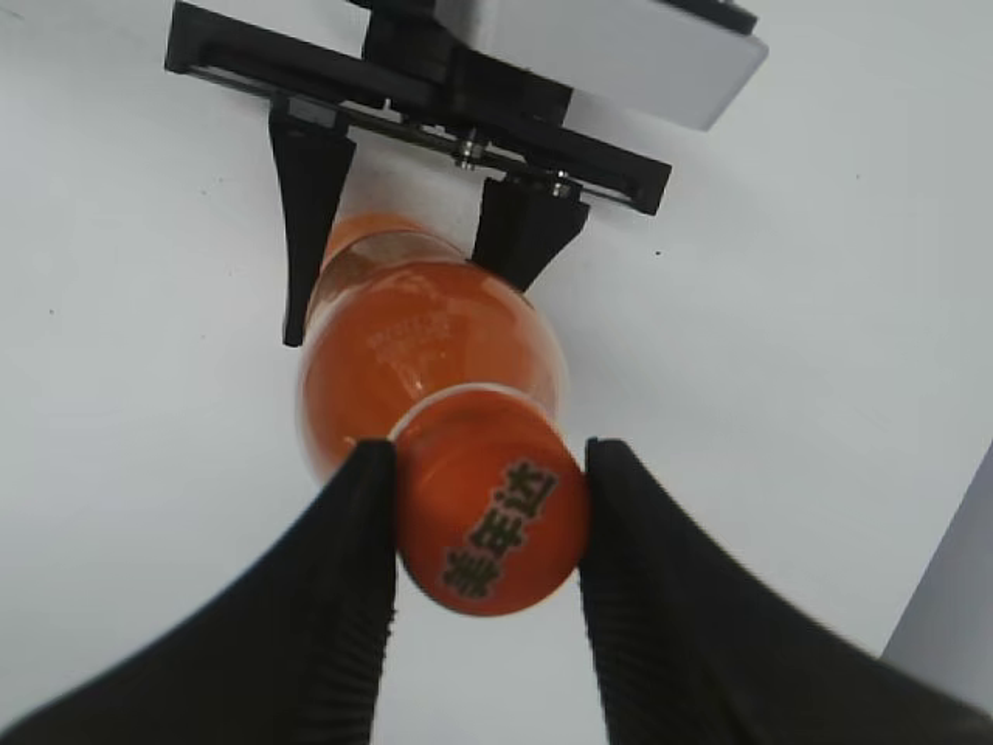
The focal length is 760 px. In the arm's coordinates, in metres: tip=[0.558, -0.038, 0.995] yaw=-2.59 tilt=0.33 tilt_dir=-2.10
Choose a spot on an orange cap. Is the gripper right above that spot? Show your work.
Orange cap: pixel (498, 536)
Where the gripper would land: (493, 504)
Offset right in the picture ~ -0.005 m
Offset up in the picture ~ 0.004 m
Picture right, in the arm's axes = (cos(yaw), sin(yaw)) = (cos(-2.59), sin(-2.59)) = (-0.852, -0.524)
Picture up, in the arm's axes = (-sin(yaw), cos(yaw)) = (0.524, -0.852)
Move = offset right * picture right + offset up * picture up = -0.005 * (-0.852, -0.524) + 0.004 * (0.524, -0.852) = (0.006, -0.001) m
Target = tip + move = (0.558, -0.038) + (0.006, -0.001) = (0.564, -0.039) m
Distance to move = sqrt(0.006**2 + (-0.001)**2) = 0.006 m
Lined up (within 0.02 m)? 0.006 < 0.02, so yes
